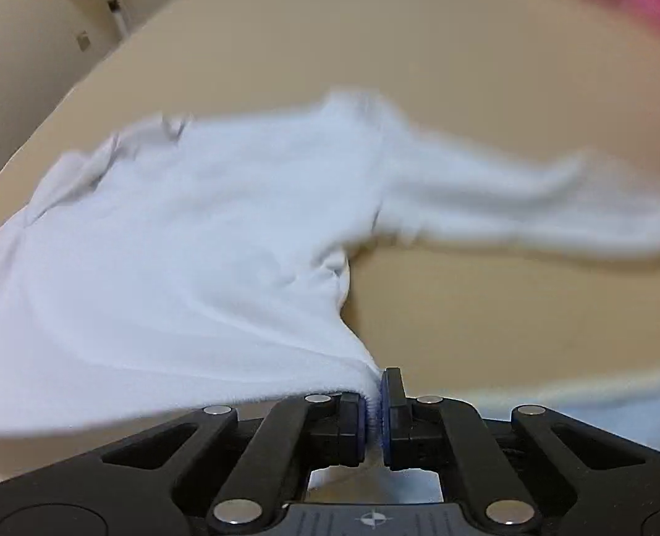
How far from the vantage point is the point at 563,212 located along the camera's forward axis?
374mm

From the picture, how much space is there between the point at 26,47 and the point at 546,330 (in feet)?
7.36

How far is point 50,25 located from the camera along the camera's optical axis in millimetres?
1670

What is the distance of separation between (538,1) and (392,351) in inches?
29.85

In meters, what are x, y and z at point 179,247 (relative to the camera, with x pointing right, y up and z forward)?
(-0.137, 0.019, 0.406)

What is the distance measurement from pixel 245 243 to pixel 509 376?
0.787ft

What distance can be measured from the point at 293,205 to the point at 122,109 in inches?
16.70

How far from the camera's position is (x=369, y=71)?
1.942ft

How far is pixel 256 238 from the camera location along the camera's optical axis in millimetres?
397

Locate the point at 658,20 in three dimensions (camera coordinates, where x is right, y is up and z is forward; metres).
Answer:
(0.609, 0.481, 0.623)

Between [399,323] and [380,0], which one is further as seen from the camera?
[380,0]

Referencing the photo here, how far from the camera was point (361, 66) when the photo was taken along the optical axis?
1.978 feet

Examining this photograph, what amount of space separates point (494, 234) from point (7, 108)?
206.7 centimetres

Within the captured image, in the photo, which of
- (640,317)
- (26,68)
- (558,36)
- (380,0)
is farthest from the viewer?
(26,68)

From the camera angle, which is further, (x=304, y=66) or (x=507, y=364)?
(x=304, y=66)

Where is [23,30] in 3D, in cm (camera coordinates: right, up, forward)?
(-139.4, 104.1, 152.5)

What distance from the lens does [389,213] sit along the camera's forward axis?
405mm

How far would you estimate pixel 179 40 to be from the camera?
2.604ft

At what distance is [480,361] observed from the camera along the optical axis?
1.082 feet

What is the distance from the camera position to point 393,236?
0.41 m

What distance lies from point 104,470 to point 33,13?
2.31 m

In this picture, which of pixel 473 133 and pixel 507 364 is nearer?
pixel 507 364

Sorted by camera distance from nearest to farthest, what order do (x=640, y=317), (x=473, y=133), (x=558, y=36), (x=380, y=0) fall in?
(x=640, y=317), (x=473, y=133), (x=558, y=36), (x=380, y=0)
